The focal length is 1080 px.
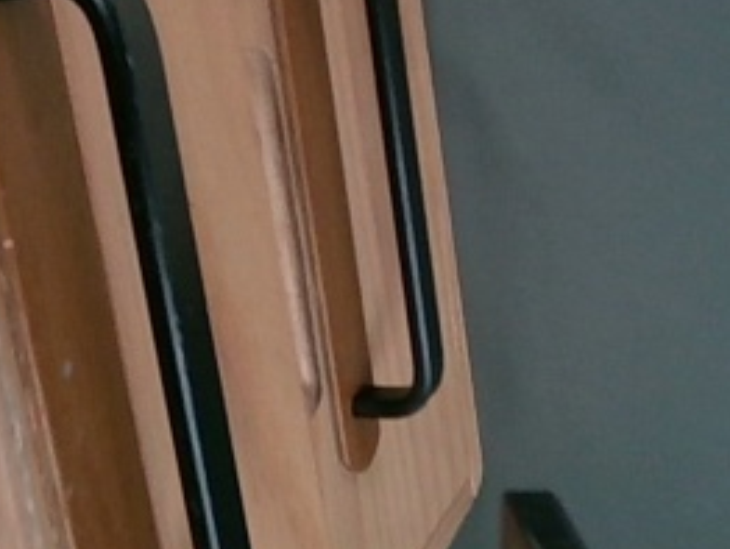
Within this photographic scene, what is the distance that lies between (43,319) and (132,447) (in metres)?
0.044

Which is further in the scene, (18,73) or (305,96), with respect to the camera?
(305,96)

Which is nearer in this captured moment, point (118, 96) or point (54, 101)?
point (118, 96)

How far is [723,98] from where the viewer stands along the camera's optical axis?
42.9 centimetres

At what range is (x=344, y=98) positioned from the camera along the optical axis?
14.83 inches

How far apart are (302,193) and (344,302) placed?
45 millimetres

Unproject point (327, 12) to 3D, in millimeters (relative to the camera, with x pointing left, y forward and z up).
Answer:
(13, 362, 90)

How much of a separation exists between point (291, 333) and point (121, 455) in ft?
0.336

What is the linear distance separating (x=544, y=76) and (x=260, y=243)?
0.183 metres

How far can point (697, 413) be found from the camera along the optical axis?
0.476 meters

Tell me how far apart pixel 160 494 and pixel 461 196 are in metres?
0.256

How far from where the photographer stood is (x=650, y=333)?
0.472 m

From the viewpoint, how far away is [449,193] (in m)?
0.485

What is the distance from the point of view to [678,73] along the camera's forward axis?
431mm

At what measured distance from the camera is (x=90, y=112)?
237 millimetres

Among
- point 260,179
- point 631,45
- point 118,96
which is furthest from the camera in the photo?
point 631,45

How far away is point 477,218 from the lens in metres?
0.484

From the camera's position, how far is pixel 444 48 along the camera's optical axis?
46.3 centimetres

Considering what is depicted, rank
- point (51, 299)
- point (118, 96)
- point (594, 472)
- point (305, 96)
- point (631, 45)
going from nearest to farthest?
point (118, 96), point (51, 299), point (305, 96), point (631, 45), point (594, 472)

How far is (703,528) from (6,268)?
368 millimetres

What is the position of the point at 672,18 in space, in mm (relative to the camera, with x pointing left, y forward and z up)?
(-119, 425, 101)

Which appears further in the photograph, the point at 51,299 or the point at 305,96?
the point at 305,96

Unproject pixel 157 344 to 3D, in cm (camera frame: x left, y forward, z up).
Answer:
(4.2, 21.7, -1.4)
